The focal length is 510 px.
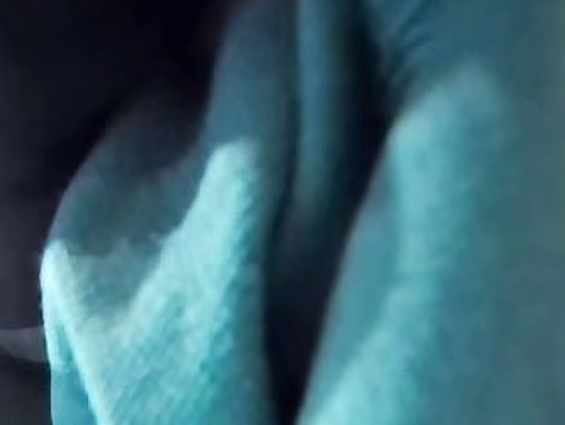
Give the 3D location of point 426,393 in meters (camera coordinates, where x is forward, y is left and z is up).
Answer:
(0.042, -0.011, -0.014)

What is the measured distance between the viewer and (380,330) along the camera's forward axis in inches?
1.74

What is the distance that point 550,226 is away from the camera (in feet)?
0.15

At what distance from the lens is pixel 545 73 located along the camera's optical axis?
49 millimetres

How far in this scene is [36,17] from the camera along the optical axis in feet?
0.20

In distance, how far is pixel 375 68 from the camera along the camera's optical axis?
0.05 metres

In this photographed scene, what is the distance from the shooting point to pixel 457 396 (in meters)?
0.04

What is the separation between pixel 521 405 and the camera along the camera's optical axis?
44 mm

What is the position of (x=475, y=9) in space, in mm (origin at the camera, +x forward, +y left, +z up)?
(48, -16, 17)

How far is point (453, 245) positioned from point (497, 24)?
0.065ft

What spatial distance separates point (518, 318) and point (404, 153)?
1.6cm

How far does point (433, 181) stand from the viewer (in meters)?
0.04

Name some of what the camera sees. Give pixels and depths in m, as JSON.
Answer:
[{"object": "teal cloth", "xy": [436, 337], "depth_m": 0.042}]
